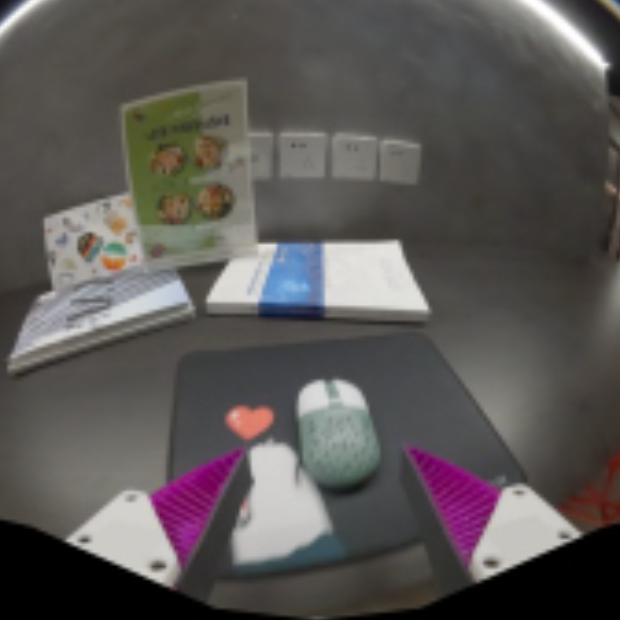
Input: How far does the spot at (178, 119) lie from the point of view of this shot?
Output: Maybe 415 mm.
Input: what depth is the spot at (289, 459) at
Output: 238 mm from the camera.
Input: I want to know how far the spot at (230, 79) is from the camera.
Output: It's 458 mm away.
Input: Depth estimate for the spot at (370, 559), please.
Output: Roughly 165 mm from the viewpoint.
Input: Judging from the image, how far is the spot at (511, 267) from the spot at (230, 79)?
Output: About 714 mm.
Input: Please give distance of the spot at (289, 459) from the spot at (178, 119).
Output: Estimated: 497 mm.
